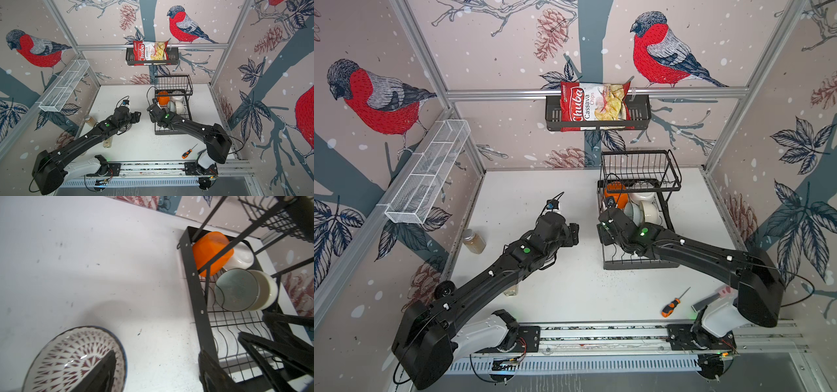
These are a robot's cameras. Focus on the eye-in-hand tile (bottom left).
Along the camera's viewing axis, the top bowl at pixel (72, 357) is 17.2 centimeters out.
On the wrist cam picture, the top bowl at pixel (72, 357) is away from where the fingers aim, vertically, by 7.6 centimeters down.
To reach the top bowl at pixel (72, 357), the hand has to go left.
